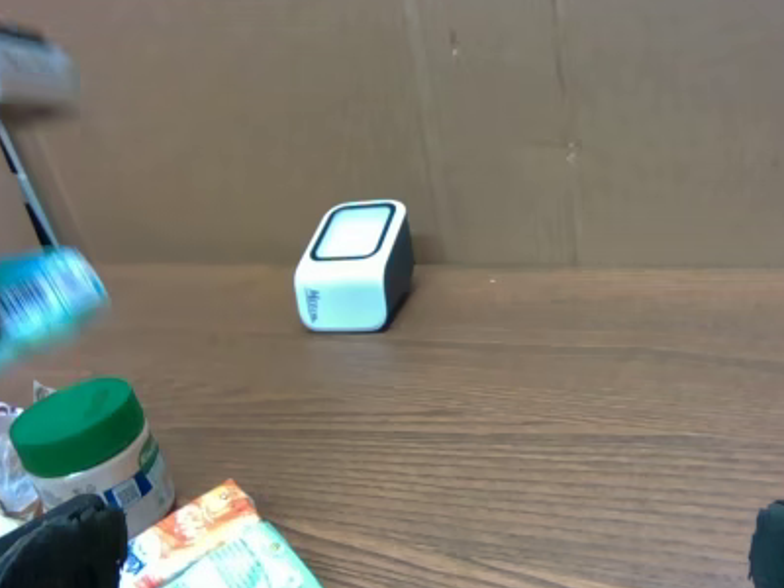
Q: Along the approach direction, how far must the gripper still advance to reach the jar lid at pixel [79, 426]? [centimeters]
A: 21.0
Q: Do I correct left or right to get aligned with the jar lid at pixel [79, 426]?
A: left
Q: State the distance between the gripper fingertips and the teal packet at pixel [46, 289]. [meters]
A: 0.199
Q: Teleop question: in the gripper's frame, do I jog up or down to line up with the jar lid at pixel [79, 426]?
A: down
